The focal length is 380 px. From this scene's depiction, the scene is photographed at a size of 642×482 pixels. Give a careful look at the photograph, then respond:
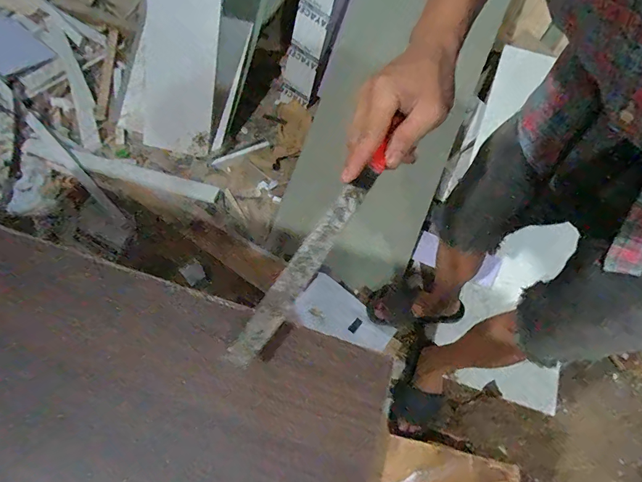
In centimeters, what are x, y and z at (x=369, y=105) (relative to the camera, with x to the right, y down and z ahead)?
(4.2, -11.8, 33.2)

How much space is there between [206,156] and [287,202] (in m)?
0.384

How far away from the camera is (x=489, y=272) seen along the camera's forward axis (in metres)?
1.166

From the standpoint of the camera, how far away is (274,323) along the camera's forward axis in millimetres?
267

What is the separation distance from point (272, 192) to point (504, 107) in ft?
2.704

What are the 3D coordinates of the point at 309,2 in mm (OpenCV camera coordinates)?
(-39, -828, 1318)

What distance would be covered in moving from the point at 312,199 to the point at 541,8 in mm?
929

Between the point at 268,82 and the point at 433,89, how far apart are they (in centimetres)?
134.2

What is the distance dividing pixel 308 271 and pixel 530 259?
1.039 metres

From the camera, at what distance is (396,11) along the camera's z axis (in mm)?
1397

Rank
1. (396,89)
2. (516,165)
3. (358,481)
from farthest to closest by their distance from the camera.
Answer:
(516,165) > (396,89) > (358,481)

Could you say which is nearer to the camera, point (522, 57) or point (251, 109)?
point (522, 57)

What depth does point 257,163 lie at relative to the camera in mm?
1375

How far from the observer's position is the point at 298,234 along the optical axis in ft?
4.002

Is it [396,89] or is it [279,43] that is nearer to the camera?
[396,89]

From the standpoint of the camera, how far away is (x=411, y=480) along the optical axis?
261 mm

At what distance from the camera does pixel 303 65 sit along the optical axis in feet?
4.754

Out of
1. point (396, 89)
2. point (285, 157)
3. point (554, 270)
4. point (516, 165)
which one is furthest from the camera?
point (285, 157)

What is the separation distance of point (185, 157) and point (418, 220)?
82.6 cm

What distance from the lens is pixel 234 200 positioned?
1339mm

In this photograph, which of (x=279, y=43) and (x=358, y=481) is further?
(x=279, y=43)

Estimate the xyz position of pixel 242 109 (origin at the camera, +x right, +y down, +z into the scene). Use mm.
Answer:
(-304, -509, 1468)

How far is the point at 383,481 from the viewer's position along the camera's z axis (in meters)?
0.260
